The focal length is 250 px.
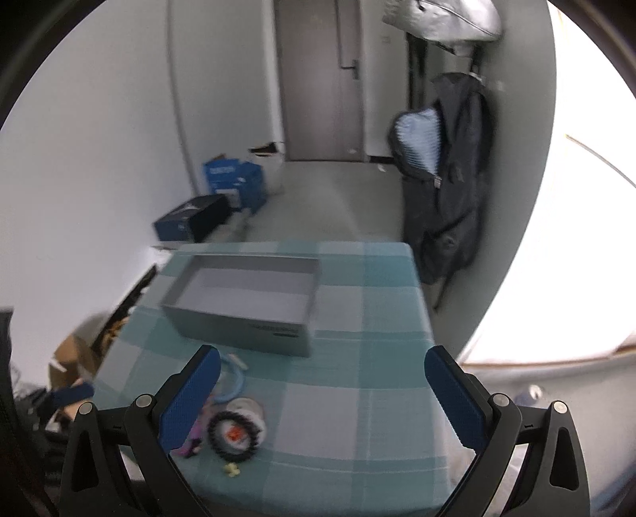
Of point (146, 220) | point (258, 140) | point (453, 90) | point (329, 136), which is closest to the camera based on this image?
point (453, 90)

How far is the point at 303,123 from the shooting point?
6.977 feet

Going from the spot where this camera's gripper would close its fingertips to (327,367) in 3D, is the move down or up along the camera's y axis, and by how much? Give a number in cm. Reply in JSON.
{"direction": "down", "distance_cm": 6.0}

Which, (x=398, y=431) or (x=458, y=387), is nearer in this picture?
(x=458, y=387)

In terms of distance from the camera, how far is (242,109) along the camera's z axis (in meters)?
1.52

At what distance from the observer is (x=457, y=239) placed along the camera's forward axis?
1.409 feet

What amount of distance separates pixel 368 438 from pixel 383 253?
0.28 metres

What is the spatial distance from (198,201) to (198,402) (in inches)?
50.41

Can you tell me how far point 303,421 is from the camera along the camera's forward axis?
0.20 m

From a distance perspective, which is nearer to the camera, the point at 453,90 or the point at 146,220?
the point at 453,90

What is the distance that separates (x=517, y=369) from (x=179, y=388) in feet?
2.46

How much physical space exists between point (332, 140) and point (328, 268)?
2278mm

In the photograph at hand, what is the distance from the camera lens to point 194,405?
0.07 m

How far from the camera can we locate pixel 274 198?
163.7 cm

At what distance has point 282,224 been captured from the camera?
4.402 feet

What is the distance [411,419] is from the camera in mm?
193

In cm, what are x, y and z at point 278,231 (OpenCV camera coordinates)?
(-25.0, -23.9, 128.5)

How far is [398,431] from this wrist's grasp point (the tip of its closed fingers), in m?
0.14

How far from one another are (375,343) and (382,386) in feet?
0.18

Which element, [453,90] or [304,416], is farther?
[453,90]

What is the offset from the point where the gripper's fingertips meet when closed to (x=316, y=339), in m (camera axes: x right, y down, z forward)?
(-0.010, 0.036, 0.147)

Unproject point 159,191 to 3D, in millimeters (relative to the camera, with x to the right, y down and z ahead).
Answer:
(-825, -425, 972)

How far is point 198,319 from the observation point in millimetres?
240

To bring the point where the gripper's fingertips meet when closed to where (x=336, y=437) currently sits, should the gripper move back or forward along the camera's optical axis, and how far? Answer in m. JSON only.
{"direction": "forward", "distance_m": 0.060}

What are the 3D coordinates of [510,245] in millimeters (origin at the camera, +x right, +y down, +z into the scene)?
(304, -50, 314)

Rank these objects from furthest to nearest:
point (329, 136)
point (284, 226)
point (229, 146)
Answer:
1. point (329, 136)
2. point (229, 146)
3. point (284, 226)

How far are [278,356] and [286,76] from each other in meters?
2.58
